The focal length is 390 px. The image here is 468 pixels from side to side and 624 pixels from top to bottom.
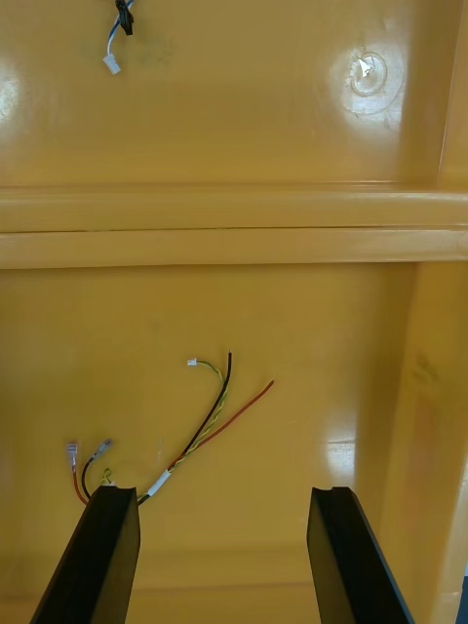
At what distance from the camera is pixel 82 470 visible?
269 mm

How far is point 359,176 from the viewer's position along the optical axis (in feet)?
0.726

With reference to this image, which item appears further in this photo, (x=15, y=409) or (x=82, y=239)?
(x=15, y=409)

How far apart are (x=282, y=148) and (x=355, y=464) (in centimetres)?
22.2

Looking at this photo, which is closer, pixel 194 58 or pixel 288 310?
pixel 194 58

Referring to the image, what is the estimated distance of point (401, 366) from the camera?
25.7 centimetres

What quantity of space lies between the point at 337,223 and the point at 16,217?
135 mm

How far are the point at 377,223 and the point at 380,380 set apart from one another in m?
0.133

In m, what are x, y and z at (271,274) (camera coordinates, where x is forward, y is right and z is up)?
(0.235, 0.028, 0.023)

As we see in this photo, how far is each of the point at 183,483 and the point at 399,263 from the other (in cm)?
21.0

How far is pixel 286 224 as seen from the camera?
164 mm

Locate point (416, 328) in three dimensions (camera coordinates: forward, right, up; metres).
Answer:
(0.242, 0.121, -0.010)

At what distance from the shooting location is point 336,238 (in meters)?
0.166

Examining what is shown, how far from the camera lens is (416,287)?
0.789 ft

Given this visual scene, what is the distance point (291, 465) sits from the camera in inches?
10.88

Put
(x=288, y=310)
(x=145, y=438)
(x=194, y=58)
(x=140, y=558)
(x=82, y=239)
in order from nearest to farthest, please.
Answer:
(x=82, y=239)
(x=194, y=58)
(x=288, y=310)
(x=145, y=438)
(x=140, y=558)

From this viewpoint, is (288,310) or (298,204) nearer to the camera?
(298,204)

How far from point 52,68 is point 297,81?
0.129 metres

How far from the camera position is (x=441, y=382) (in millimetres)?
223

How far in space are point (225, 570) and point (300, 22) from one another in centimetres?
37.3

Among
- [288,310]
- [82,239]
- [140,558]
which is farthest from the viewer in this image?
[140,558]

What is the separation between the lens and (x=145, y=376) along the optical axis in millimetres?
250

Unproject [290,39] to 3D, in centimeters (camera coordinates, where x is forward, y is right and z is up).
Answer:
(19.9, 3.4, 14.2)
